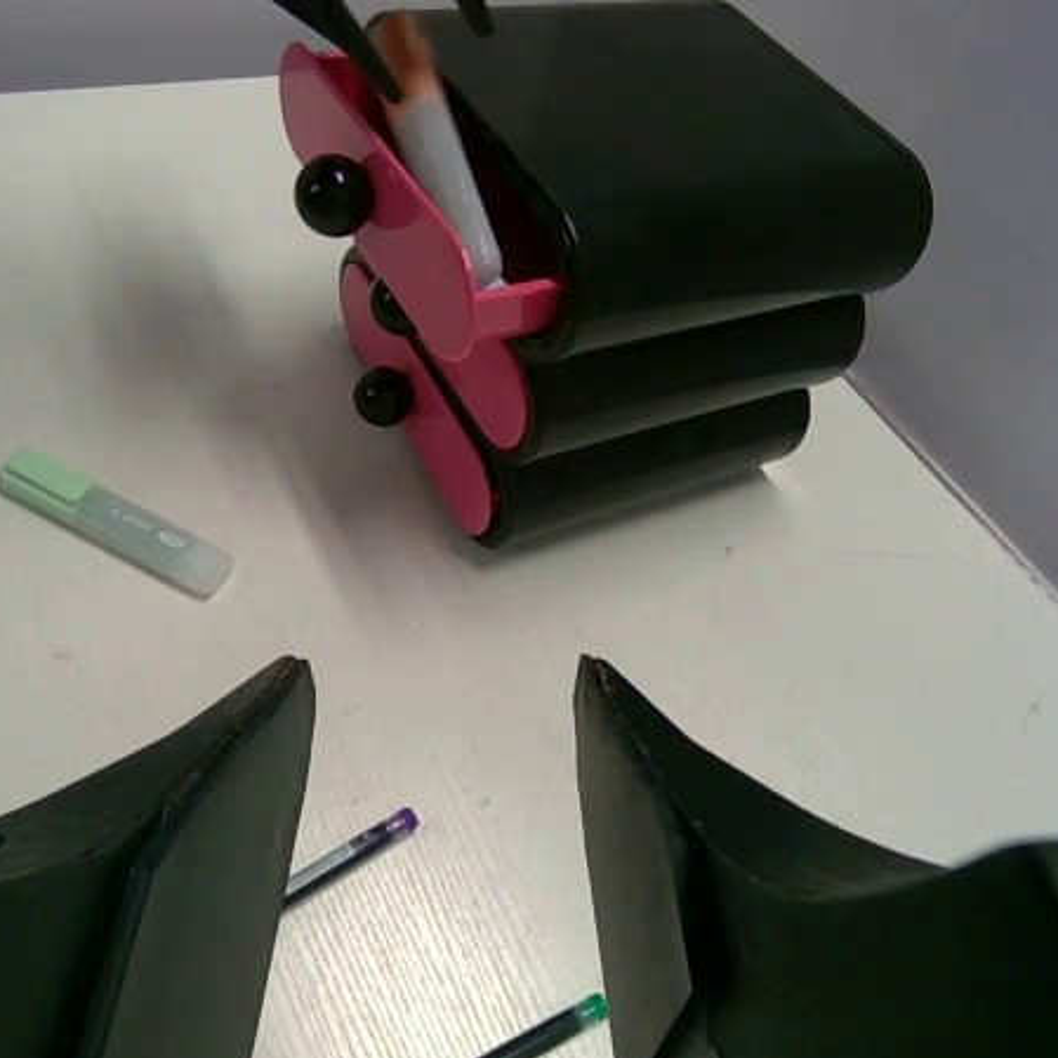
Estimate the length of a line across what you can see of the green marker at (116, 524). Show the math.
Physical size ≈ 11.6 cm
Opposite edges: (4, 464), (224, 583)
Size in pixels = √((224 − 4)² + (583 − 464)²) = 250 px
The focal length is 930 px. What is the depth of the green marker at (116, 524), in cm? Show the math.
Depth = focal length × physical size / size in pixels = 930 × 11.6 / 250 = 43.2 cm
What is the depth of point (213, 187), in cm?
60.3
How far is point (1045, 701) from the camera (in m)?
0.476
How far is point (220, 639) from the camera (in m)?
0.408
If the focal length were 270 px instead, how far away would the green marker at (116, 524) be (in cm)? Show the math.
Depth = focal length × physical size / size in pixels = 270 × 11.6 / 250 = 12.5 cm
